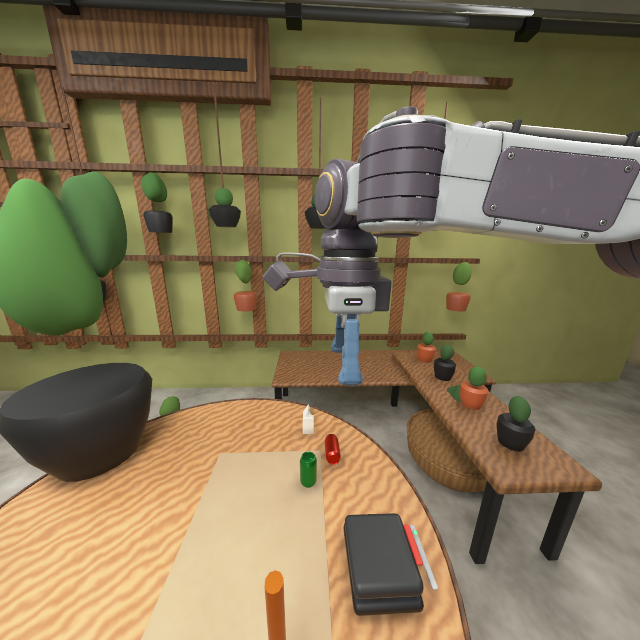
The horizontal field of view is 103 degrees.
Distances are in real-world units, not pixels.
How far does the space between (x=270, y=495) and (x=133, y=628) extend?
384 mm

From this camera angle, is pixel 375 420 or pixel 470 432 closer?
pixel 470 432

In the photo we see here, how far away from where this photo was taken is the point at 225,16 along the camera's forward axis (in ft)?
6.109

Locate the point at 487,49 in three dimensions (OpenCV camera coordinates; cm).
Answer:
(144.0, -232.6, 216.9)

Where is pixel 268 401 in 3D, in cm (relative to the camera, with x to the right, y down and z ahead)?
(-27.4, 43.4, 134.2)

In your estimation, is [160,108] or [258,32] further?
[160,108]

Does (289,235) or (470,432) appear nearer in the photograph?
(470,432)

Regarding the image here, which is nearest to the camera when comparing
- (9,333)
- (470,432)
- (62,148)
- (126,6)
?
(470,432)

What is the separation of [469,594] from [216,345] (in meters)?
2.548

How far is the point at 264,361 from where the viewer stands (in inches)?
113.47

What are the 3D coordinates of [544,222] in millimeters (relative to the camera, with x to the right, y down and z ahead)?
(150, -65, 168)

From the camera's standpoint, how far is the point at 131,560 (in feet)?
2.164

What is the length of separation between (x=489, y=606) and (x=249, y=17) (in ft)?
12.688

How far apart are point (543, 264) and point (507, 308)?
56.8 cm

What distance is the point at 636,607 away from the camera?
117.3 centimetres

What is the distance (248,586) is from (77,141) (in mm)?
3202

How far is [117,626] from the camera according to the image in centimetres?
54.5

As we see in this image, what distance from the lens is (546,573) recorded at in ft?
4.239

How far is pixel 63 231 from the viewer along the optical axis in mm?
760

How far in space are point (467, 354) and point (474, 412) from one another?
155.4cm

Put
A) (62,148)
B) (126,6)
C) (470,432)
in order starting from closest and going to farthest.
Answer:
1. (470,432)
2. (126,6)
3. (62,148)

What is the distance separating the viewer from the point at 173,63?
1.901m

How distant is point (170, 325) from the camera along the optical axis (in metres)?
2.583
